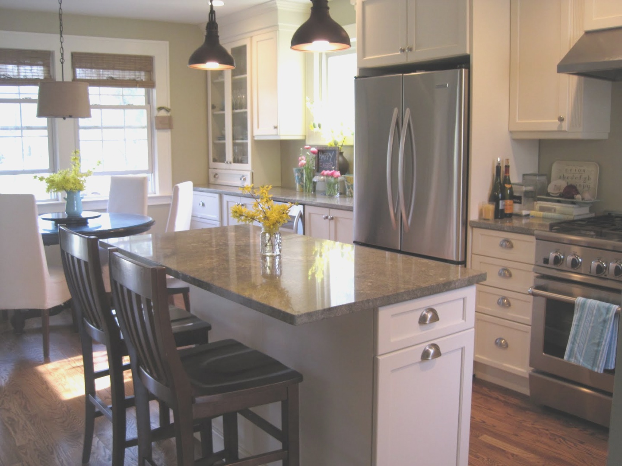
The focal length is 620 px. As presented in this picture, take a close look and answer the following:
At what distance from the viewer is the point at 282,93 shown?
17.0 feet

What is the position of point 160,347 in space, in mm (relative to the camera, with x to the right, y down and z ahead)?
(-434, 329, 1780)

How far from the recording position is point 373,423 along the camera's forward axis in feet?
6.26

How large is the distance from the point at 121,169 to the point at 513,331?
402 centimetres

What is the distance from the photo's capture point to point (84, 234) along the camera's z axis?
404 cm

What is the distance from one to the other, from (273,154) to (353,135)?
1768 mm

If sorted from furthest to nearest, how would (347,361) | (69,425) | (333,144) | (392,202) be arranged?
1. (333,144)
2. (392,202)
3. (69,425)
4. (347,361)

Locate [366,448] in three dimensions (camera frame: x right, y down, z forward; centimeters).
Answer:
(18, 68, 194)

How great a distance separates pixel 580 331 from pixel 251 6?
3.79 metres

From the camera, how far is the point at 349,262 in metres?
2.38

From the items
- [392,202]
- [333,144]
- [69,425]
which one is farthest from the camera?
[333,144]

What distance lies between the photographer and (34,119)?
5426mm

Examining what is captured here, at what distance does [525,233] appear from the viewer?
125 inches

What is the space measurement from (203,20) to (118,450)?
14.7 ft

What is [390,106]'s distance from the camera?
3670 millimetres

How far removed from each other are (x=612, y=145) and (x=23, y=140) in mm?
4637

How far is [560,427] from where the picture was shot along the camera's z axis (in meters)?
2.98

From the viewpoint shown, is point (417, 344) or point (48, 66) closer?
point (417, 344)

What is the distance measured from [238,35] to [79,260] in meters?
3.75

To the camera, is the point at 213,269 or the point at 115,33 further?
the point at 115,33

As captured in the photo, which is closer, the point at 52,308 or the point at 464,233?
the point at 464,233

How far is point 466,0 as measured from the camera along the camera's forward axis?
3.29 meters

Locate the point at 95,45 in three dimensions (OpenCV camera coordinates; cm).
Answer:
(-193, -168, 556)
